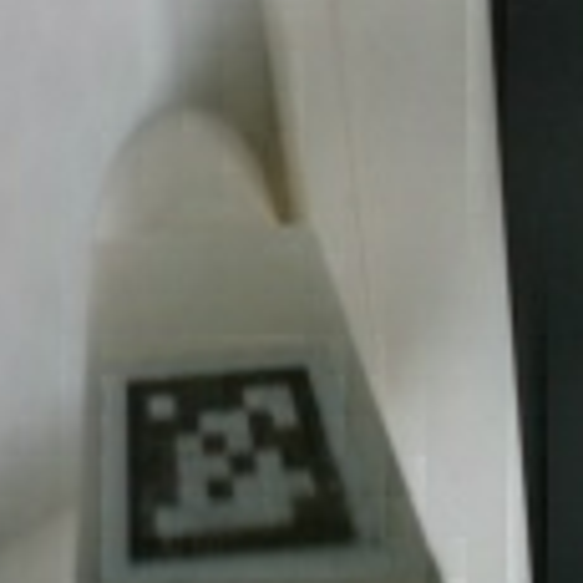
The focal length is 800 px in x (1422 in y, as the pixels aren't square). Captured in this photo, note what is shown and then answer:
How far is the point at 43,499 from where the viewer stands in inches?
5.70

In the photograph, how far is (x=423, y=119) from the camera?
0.373ft

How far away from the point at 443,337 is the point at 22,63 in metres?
0.07

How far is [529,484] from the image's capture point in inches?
6.61

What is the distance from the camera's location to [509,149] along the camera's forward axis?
0.15 metres

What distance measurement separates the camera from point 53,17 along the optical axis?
0.13 meters

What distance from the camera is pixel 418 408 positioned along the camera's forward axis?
12.4cm

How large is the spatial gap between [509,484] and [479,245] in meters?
0.03

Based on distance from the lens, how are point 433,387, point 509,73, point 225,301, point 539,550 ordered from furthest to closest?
1. point 539,550
2. point 509,73
3. point 433,387
4. point 225,301

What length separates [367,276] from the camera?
11.8cm

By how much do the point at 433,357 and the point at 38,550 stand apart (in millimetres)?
74

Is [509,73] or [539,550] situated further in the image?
[539,550]

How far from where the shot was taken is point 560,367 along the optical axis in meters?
0.16

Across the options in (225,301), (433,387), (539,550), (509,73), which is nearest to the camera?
(225,301)

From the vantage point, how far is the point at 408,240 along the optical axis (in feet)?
0.39

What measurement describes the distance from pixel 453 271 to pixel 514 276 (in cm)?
4.0

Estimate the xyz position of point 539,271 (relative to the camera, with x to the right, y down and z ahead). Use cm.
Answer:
(4.6, -0.2, 15.7)

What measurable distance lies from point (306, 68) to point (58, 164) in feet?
0.15

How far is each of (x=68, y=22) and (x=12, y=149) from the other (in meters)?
0.01

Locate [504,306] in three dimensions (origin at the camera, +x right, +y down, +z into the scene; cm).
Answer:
(3.1, 0.1, 12.3)

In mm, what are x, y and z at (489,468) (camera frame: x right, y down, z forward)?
(30, 16, 130)

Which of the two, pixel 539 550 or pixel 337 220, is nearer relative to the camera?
pixel 337 220
